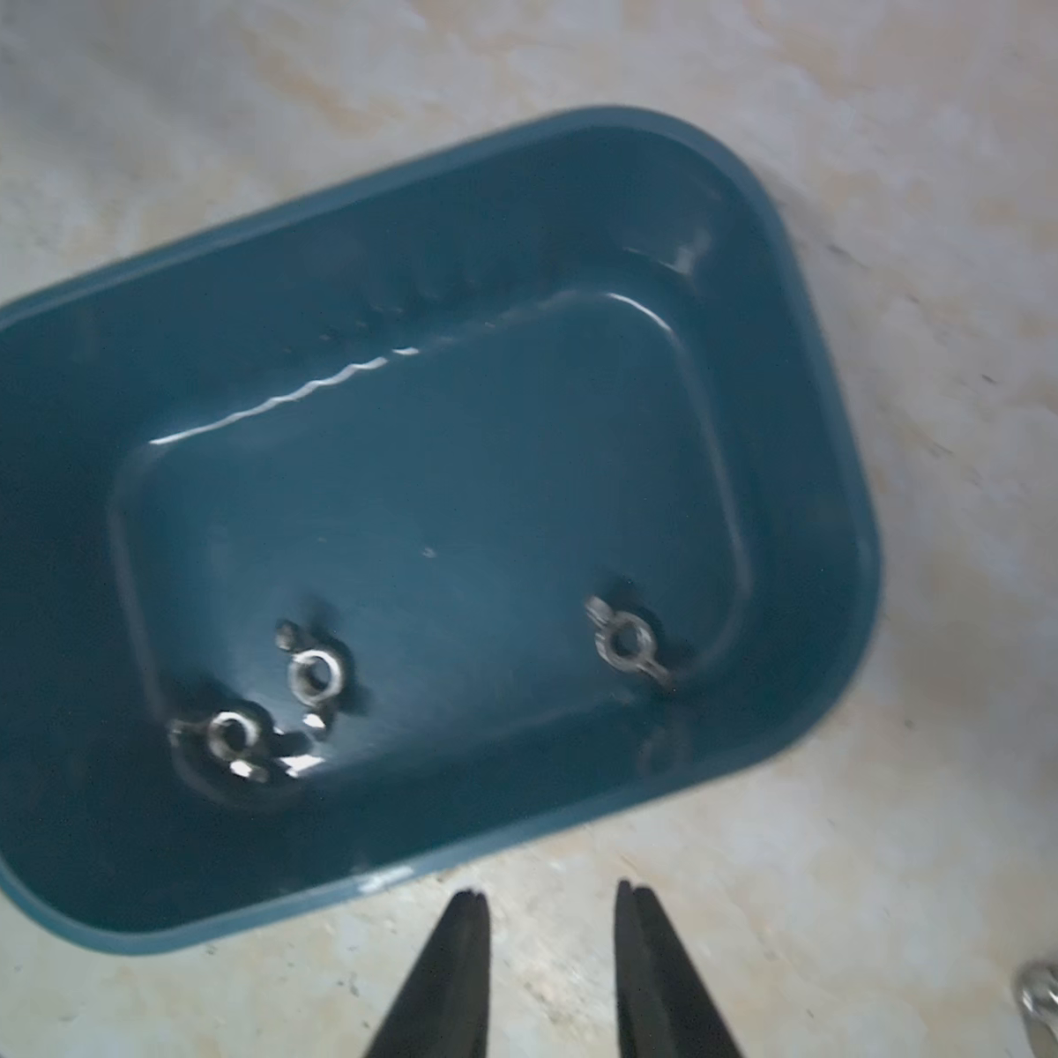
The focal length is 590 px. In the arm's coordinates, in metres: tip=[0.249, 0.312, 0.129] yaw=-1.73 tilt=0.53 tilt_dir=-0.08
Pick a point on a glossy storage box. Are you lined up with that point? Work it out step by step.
Glossy storage box: at (457, 398)
Going straight down, the gripper lands at: (585, 784)
Offset right in the picture: about -0.048 m
Offset up in the picture: about 0.109 m
Picture right, in the arm's axes = (cos(yaw), sin(yaw)) = (cos(-1.73), sin(-1.73)) = (-0.159, -0.987)
Picture up, in the arm's axes = (-sin(yaw), cos(yaw)) = (0.987, -0.159)
Move = offset right * picture right + offset up * picture up = -0.048 * (-0.159, -0.987) + 0.109 * (0.987, -0.159) = (0.115, 0.030) m
Goal = tip + move = (0.249, 0.312) + (0.115, 0.030) = (0.364, 0.342) m
Distance to move = sqrt(0.115^2 + 0.030^2) = 0.119 m
Lined up (within 0.02 m)? 0.119 >= 0.02, so no
